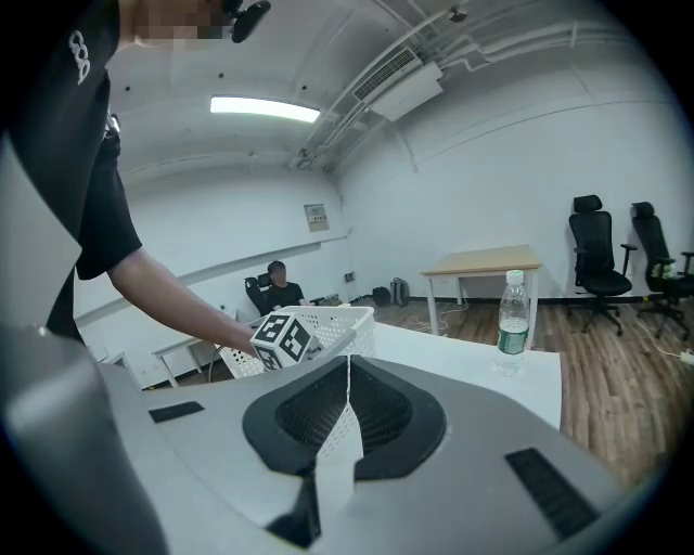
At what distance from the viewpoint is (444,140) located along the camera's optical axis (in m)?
1.626

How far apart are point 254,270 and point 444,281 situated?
9.854 ft

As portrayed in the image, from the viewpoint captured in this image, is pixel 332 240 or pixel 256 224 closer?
pixel 256 224

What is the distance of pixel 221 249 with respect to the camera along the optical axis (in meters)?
2.146

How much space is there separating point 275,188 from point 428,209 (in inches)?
103.43

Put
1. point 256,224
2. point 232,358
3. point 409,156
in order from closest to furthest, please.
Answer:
point 232,358
point 409,156
point 256,224

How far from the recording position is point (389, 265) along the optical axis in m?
2.971

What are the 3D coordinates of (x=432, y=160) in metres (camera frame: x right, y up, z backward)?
(1.167, 1.616, -1.863)

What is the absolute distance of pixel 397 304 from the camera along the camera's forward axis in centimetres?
281.6

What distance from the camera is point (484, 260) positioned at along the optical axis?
50.40 inches

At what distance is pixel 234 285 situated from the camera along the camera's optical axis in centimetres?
228.9

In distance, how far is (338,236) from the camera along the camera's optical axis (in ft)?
11.227

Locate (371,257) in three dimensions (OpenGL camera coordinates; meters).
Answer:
(0.464, 0.391, -3.249)

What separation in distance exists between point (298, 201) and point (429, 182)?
229.6 centimetres

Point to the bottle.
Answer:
(512, 315)

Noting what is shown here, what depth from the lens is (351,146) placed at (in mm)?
2606

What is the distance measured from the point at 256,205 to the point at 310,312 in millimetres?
2798

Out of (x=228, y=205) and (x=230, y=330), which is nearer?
(x=230, y=330)
